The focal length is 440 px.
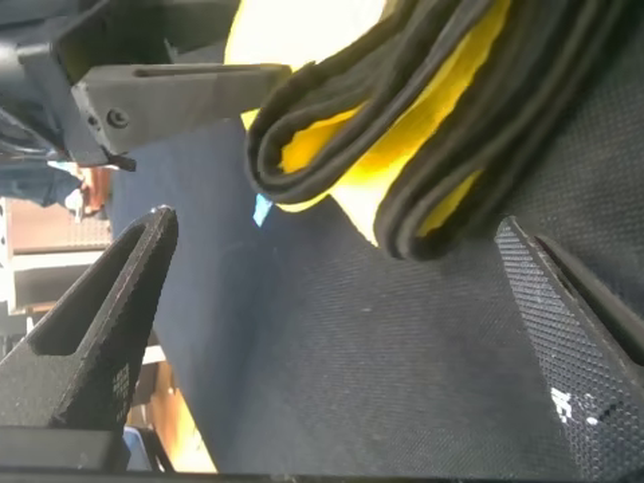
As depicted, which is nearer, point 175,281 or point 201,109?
point 201,109

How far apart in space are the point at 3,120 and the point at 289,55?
0.392 ft

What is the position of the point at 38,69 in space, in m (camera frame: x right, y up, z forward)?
(-0.101, 0.061, 0.149)

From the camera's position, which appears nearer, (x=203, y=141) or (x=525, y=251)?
(x=525, y=251)

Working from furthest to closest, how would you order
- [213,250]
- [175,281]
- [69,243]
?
[69,243] → [175,281] → [213,250]

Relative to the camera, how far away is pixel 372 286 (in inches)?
7.78

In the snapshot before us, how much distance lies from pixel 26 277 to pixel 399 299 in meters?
2.661

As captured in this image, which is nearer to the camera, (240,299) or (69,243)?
(240,299)

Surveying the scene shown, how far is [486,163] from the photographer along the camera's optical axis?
13.2 centimetres

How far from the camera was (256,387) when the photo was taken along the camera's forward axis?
11.17 inches

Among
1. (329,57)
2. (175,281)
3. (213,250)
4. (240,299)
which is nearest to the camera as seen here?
(329,57)

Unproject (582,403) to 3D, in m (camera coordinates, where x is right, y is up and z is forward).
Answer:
(0.052, -0.032, 0.088)

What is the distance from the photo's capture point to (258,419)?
0.937 ft

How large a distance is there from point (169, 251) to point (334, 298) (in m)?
0.113

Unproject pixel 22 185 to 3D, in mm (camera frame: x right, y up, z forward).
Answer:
(-869, 161, 1213)

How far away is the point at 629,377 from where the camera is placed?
3.02 inches

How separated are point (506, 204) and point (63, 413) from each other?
0.451 ft

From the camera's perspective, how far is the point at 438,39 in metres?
0.114

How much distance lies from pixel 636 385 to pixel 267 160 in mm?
113

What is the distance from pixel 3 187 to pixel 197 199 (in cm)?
119.3

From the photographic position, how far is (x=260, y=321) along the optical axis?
0.908 ft

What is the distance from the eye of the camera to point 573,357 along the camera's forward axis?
9.1cm

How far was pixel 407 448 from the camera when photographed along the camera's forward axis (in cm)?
18.5
